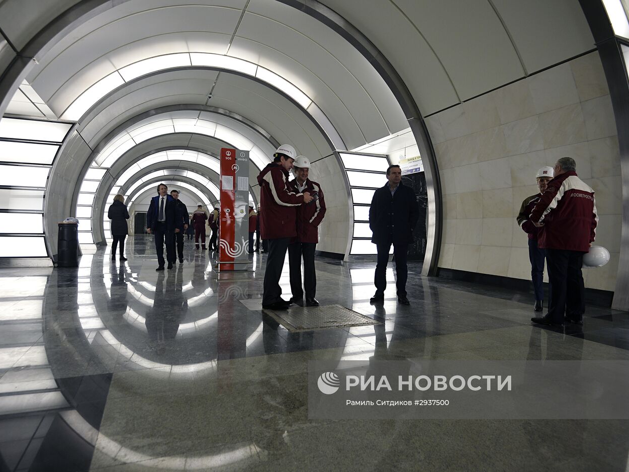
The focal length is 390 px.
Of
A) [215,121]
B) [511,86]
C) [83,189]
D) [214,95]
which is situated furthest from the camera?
[83,189]

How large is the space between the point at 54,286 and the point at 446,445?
7710 mm

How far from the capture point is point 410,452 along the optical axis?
2065 mm

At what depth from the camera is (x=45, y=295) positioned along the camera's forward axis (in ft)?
21.0

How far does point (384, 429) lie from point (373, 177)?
550 inches

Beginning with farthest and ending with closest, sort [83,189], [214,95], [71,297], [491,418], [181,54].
[83,189]
[214,95]
[181,54]
[71,297]
[491,418]

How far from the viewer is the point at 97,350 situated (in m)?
3.60

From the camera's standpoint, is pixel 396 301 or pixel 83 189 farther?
pixel 83 189

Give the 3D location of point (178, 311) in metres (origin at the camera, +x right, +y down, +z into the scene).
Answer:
(-1.88, 1.04, 5.34)

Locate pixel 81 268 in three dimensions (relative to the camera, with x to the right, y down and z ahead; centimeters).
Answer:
(-636, 88, 1051)

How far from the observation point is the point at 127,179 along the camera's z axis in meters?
34.3

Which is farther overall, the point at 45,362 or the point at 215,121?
the point at 215,121

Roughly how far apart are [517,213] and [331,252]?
346 inches

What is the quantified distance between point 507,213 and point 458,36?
3.77 meters

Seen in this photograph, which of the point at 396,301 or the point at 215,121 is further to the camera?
the point at 215,121

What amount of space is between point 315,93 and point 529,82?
294 inches

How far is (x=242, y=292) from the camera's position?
705cm

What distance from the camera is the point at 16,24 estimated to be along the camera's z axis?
19.7ft

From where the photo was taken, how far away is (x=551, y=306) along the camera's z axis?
16.6 feet

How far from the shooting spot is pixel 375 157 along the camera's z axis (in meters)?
15.4

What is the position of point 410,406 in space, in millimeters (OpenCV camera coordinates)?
(634, 1135, 2601)

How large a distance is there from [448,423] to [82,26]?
33.4ft

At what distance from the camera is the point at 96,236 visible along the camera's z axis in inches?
956
